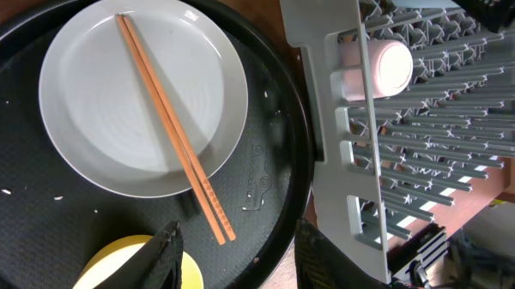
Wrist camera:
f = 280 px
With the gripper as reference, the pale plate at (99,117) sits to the left.
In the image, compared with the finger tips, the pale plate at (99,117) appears higher.
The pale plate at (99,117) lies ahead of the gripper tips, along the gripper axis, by 16 centimeters.
